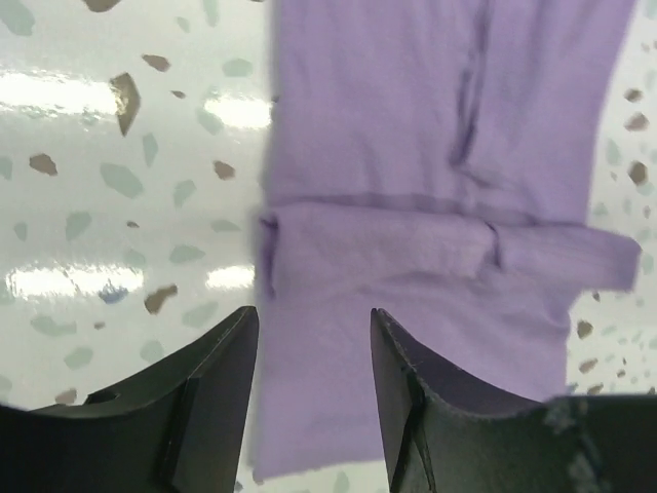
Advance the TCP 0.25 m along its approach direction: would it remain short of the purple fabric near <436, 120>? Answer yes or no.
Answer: No.
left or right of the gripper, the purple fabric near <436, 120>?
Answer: That's right.
